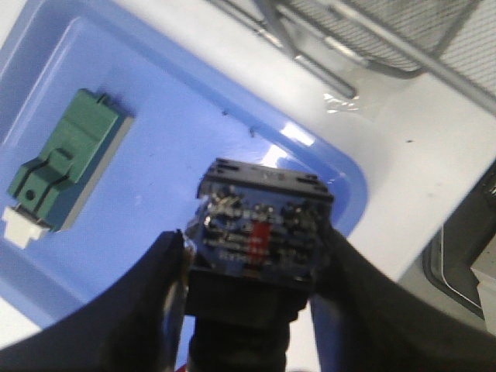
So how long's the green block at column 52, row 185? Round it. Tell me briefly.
About 12 cm, I think.
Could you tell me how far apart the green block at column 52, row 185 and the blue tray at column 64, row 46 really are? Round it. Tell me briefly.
approx 13 cm
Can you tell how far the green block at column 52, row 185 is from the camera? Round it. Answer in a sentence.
The depth is 31 cm.
